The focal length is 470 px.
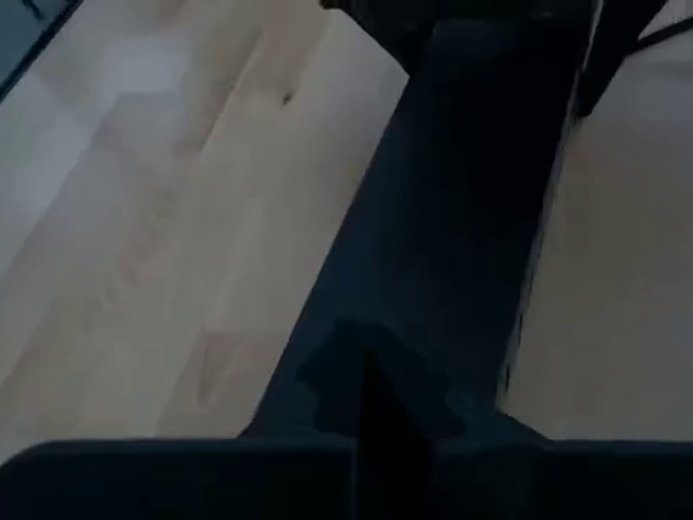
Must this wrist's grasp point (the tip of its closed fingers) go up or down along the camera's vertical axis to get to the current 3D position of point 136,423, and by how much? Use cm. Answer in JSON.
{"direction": "down", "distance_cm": 4.1}

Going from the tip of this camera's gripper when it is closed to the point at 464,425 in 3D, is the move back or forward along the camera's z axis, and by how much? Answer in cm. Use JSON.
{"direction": "back", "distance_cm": 4.7}

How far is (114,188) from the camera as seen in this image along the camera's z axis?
243 mm

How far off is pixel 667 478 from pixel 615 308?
133 mm

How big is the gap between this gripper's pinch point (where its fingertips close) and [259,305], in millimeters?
82

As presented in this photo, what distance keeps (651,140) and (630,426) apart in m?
0.11

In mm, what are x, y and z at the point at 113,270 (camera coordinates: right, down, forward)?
(-109, 5, 210)

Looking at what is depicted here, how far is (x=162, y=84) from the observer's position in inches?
11.26

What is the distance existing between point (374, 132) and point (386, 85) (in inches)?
1.28

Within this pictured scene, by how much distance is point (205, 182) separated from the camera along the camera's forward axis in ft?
0.75

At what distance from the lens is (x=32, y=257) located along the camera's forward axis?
0.746 ft

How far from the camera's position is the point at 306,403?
6.7cm

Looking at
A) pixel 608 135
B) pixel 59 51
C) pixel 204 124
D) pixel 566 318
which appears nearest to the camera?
pixel 566 318

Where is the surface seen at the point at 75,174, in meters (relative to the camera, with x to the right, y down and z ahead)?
(-0.157, -0.050, 0.258)

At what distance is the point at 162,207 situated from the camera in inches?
8.93

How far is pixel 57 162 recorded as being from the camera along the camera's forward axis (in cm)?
26.8

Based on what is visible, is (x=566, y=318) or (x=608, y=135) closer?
(x=566, y=318)

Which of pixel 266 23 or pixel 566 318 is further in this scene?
pixel 266 23

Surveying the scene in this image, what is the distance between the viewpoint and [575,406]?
0.14 m

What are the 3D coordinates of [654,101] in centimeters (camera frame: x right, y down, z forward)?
(12.5, -6.4, 19.8)

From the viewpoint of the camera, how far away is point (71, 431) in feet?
0.56

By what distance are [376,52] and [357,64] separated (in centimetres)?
1.3

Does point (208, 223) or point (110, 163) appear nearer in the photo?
point (208, 223)

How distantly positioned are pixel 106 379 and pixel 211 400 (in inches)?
1.94

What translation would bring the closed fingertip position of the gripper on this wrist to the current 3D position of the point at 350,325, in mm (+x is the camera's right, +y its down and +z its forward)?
(-2, -5, -7)

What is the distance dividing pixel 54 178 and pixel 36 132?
0.06 m

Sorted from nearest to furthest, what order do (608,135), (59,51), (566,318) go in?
1. (566,318)
2. (608,135)
3. (59,51)
